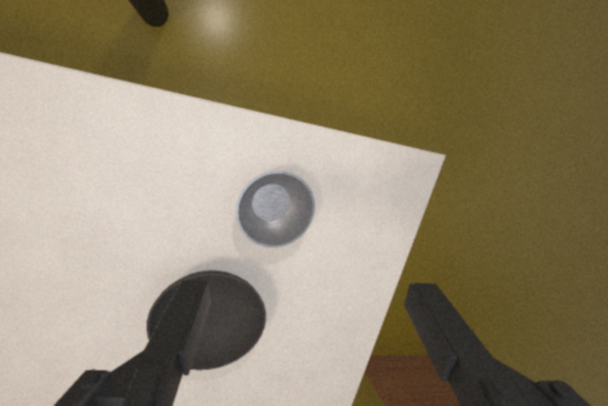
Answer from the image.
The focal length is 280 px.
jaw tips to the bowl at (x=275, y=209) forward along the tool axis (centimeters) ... 22.4
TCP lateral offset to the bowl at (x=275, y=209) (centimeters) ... 1.8 to the left
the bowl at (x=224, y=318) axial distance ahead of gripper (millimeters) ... 186
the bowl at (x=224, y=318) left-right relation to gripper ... left
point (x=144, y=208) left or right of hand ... left
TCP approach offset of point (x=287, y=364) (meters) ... 0.196
